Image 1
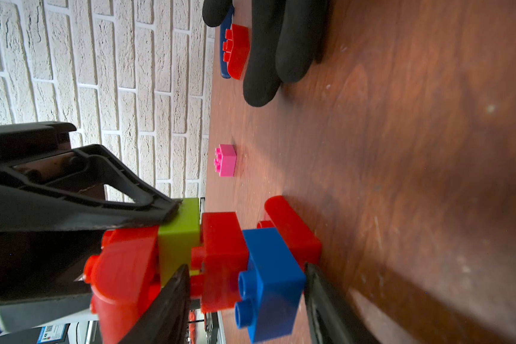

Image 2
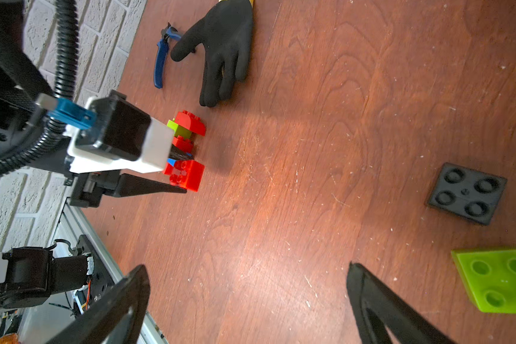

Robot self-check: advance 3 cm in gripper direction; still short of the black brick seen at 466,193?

Yes.

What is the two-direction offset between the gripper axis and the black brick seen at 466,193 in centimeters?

14.9 cm right, 0.7 cm up.

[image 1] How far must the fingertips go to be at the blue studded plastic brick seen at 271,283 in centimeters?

2.2 cm.

